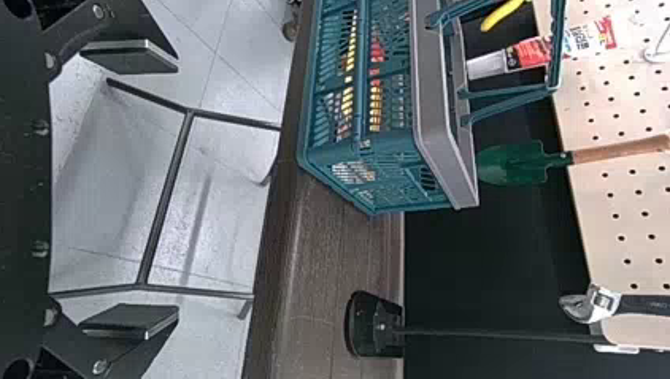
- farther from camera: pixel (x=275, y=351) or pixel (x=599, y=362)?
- pixel (x=599, y=362)
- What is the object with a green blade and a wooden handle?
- It is a small garden trowel.
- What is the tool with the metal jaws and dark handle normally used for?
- Turning nuts and bolts
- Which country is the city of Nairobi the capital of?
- Nairobi is the capital of Kenya.
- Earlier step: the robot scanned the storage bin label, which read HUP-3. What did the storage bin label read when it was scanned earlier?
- The storage bin label read HUP-3.
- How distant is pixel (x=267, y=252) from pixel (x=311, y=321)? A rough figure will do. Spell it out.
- eight centimetres
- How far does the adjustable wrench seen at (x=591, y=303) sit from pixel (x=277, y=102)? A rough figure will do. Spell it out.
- one hundred forty-three centimetres
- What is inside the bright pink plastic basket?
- The basket is teal and gray, not pink.
